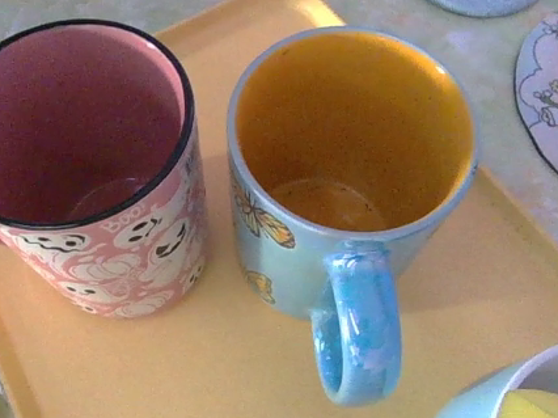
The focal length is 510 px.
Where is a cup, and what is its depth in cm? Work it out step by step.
Location: (62, 140)
Opposite edges: (1, 42), (121, 315)
Size in the image = sqrt((121 - 1)^2 + (315 - 42)^2) = 298 px
Physical size ≈ 12.6 cm
Depth = focal length * physical size / size in the image = 510 * 12.6 / 298 = 21.6 cm
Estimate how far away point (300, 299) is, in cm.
22.1
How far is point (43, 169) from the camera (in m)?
0.237
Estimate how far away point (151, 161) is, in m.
0.267
